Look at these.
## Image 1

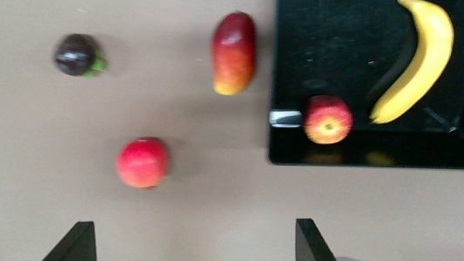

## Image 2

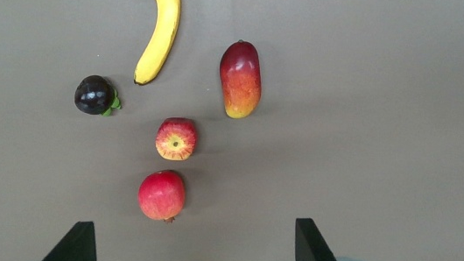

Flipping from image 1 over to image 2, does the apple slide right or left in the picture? left
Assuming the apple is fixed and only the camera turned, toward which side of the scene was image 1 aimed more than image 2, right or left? left
